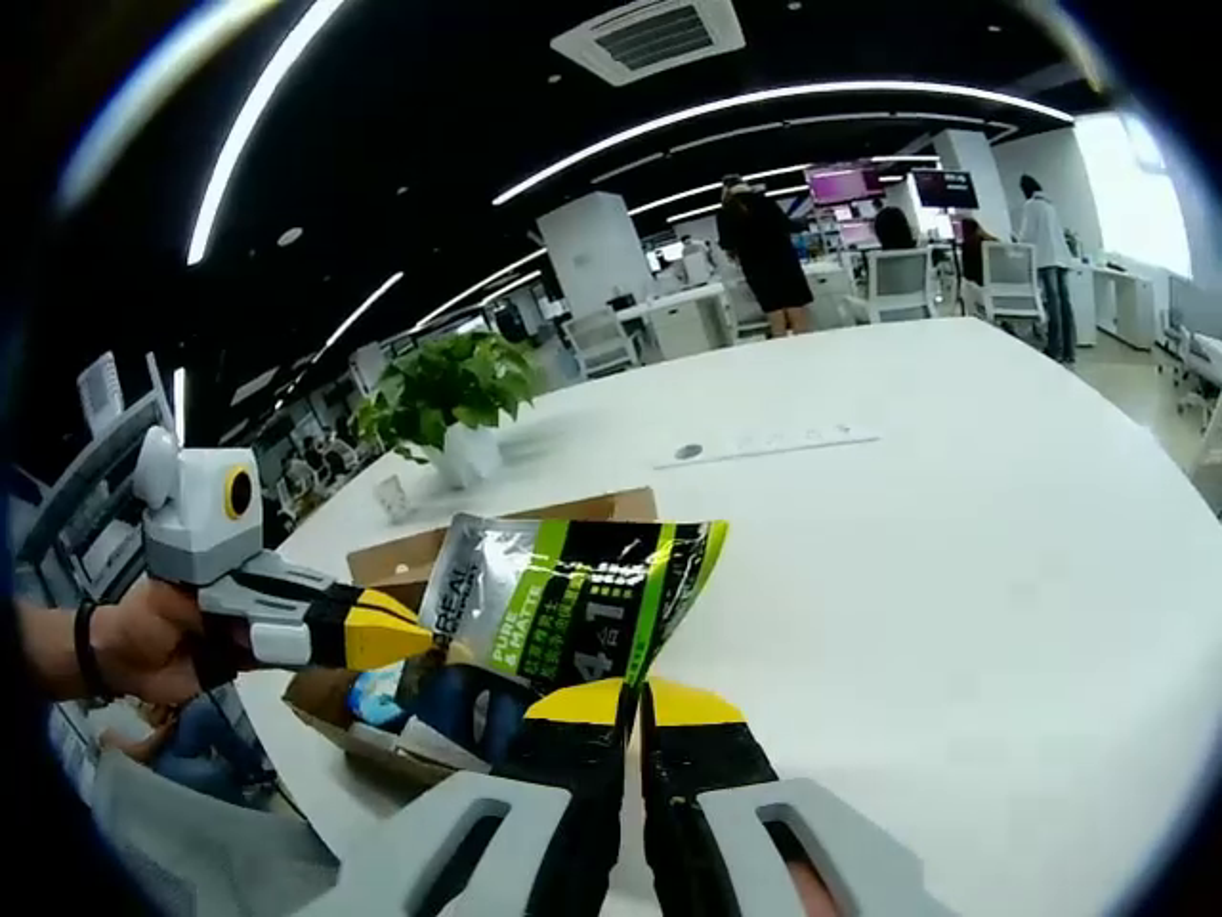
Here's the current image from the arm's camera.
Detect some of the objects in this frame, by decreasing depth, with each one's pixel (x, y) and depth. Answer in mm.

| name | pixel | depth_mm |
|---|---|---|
| white office chair | [598, 341] | 3278 |
| white desk cabinet | [678, 331] | 3011 |
| white office chair | [747, 319] | 2849 |
| white desk cabinet | [827, 312] | 2482 |
| computer monitor | [860, 232] | 2337 |
| computer monitor | [829, 188] | 2177 |
| white office chair | [900, 287] | 1746 |
| green potted plant | [438, 404] | 640 |

